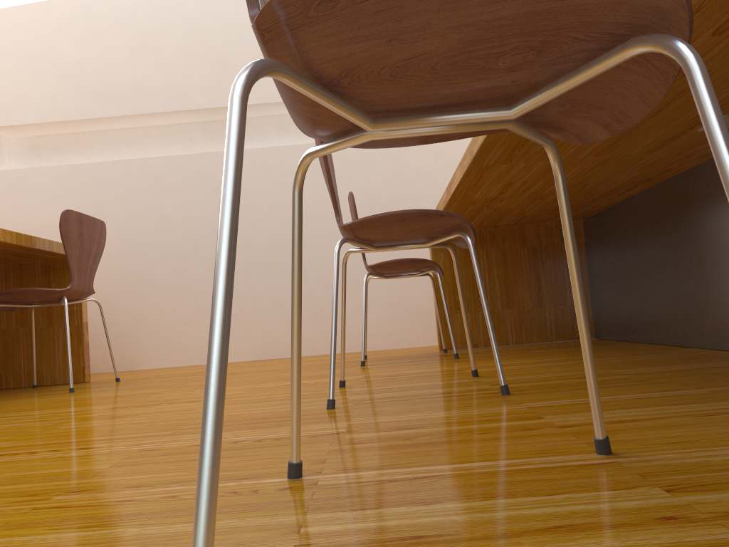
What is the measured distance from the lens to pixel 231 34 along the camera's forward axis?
12.1 feet

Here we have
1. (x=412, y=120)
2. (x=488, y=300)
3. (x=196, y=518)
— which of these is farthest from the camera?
(x=488, y=300)

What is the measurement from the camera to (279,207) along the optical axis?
360 centimetres

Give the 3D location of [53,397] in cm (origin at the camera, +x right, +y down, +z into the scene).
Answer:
(-107, 42, 217)

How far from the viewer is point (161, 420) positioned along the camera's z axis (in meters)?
1.34

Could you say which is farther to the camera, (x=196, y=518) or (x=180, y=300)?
(x=180, y=300)

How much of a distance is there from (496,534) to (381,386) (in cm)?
116

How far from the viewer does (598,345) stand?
8.24 feet

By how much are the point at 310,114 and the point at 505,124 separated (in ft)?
0.57

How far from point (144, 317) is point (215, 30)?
1.71 m

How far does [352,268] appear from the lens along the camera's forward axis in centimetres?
357

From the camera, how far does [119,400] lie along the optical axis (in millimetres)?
1848

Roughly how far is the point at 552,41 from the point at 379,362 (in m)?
2.14

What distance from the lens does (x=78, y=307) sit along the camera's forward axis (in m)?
2.81

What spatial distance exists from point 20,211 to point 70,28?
1114 millimetres

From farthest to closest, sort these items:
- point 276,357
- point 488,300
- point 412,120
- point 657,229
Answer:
point 276,357
point 488,300
point 657,229
point 412,120

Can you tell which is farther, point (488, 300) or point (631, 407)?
point (488, 300)

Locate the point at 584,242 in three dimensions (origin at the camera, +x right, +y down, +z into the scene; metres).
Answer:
(1.03, -0.15, 2.97)

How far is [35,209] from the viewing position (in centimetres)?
363

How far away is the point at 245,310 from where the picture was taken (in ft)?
11.7

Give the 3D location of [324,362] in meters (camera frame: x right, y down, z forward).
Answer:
(-0.18, 0.40, 2.81)

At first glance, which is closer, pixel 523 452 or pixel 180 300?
pixel 523 452

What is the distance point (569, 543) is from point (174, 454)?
2.12 feet
